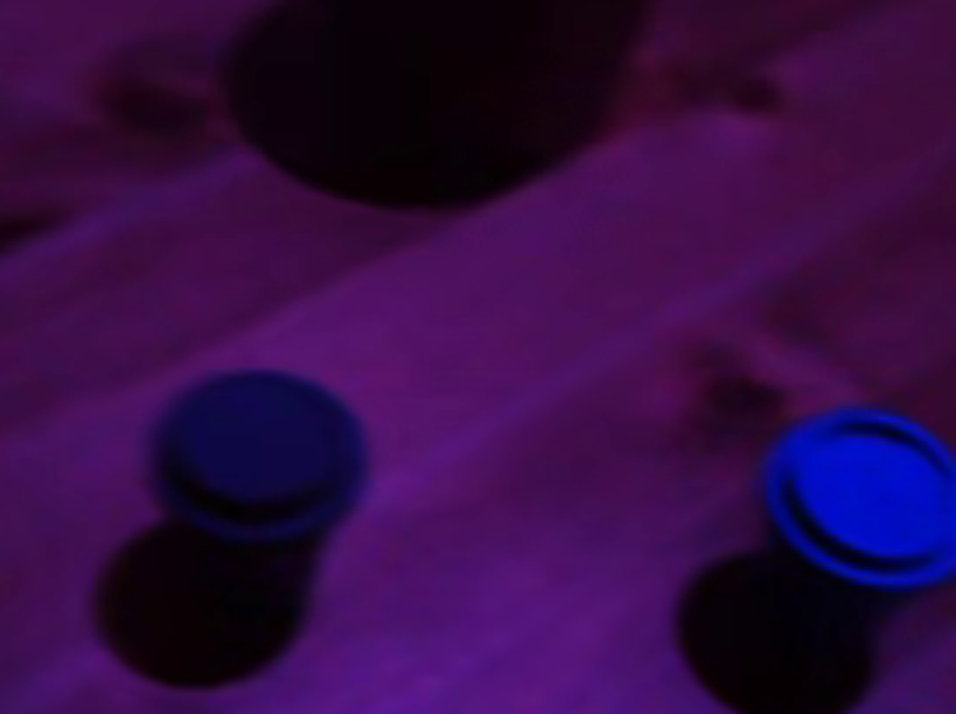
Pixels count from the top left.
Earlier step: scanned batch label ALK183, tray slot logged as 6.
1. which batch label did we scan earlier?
The batch label scanned was ALK183.
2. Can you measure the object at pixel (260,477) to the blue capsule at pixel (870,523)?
4.1 in
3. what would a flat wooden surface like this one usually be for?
Putting things on
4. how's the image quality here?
It's dim and blurry with a strong purple tint.
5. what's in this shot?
Two round-topped capsule-like objects, one bright blue and one dark navy, stand on a purple-lit surface that looks like wood, with a large dark round shape at the top edge.
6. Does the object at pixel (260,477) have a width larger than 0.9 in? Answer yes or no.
Yes
